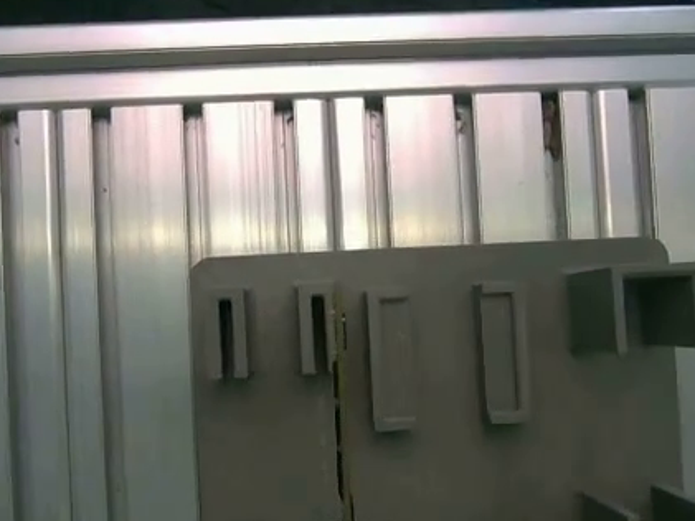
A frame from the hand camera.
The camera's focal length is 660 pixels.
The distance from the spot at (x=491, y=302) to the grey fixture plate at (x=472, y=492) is 81 millimeters.
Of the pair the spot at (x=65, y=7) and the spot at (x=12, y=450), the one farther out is the spot at (x=65, y=7).
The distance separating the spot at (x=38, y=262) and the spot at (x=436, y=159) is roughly 179 millimeters.
